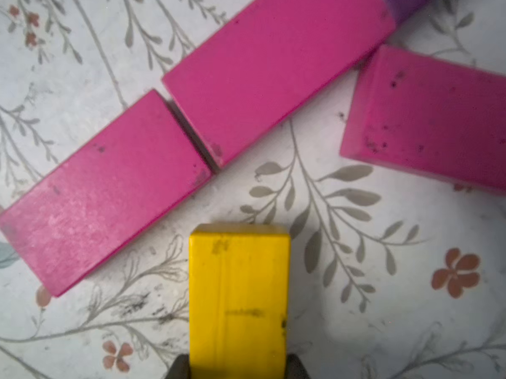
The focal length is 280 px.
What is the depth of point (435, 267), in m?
0.100
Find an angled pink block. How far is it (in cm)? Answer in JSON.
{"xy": [319, 19], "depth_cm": 7.7}
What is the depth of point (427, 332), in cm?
10.3
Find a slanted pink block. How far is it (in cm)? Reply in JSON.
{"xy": [454, 123], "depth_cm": 8.1}
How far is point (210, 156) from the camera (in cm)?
9.3
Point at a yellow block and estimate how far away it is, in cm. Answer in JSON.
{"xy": [238, 254], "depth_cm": 8.2}
